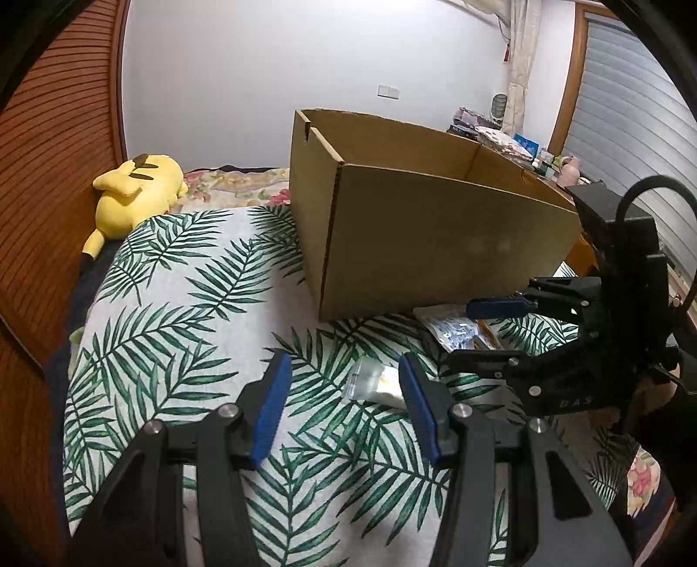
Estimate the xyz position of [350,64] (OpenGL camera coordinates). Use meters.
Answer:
(0.026, 1.545, -1.354)

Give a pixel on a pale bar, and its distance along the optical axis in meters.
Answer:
[379, 384], 0.162 meters

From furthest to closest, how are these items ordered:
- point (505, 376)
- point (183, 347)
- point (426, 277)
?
point (426, 277) > point (183, 347) > point (505, 376)

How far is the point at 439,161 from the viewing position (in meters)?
0.374

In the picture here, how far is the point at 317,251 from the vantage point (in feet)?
0.604

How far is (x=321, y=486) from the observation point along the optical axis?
12.0cm

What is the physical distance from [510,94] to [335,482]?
2.378m

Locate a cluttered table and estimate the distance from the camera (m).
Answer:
(501, 135), 1.461 m

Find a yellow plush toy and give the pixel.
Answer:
(135, 192)

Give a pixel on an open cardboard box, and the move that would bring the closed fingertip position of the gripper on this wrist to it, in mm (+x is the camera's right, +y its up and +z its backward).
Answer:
[436, 231], offset (59, 73, -35)

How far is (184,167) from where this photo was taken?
154.3 cm

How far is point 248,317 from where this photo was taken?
19.8 centimetres

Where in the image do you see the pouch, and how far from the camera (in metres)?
(453, 327), 0.206 metres

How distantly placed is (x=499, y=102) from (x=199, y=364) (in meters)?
2.639

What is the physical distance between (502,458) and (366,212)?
0.432 ft

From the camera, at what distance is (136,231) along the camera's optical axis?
0.826ft

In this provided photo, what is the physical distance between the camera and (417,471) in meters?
0.132

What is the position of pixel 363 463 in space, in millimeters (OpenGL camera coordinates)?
(10, -102, -134)

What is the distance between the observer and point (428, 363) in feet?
0.636

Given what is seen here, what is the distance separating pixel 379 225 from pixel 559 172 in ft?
6.309

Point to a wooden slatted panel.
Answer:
(57,153)

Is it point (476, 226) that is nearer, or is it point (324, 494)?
point (324, 494)

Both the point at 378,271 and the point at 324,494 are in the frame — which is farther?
the point at 378,271
